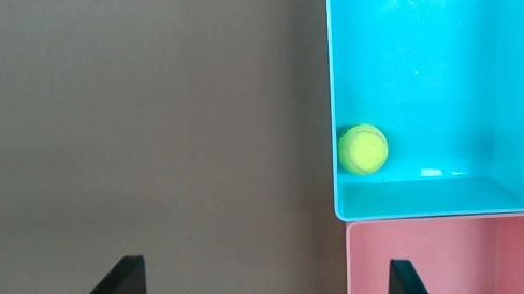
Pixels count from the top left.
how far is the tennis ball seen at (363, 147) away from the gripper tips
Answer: 14.6 inches
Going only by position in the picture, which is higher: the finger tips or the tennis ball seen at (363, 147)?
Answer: the tennis ball seen at (363, 147)
